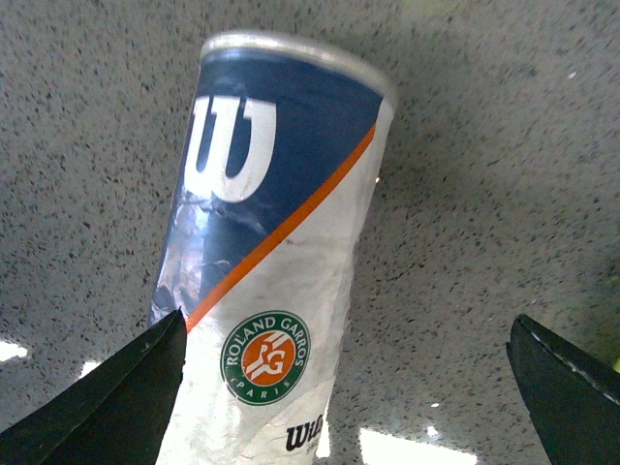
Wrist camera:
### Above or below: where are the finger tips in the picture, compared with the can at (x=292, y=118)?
Below.

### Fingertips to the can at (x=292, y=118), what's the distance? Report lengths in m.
0.059 metres.

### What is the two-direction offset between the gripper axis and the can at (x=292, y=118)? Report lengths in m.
Left 0.013 metres and up 0.044 metres.

